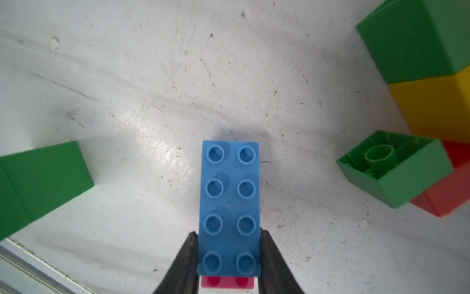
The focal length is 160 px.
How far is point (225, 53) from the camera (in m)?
0.10
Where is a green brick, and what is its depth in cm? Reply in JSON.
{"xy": [395, 164], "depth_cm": 8.6}
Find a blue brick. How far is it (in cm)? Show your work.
Location: (229, 212)
Edges: (200, 208), (260, 209)
Apparent size = sqrt((260 - 200)^2 + (209 - 208)^2) = 60 px
Actual size: about 3.1 cm
Distance = focal length * actual size / apparent size = 160 * 3.1 / 60 = 8.3 cm
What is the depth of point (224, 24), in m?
0.10
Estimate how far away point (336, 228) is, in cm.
12.2
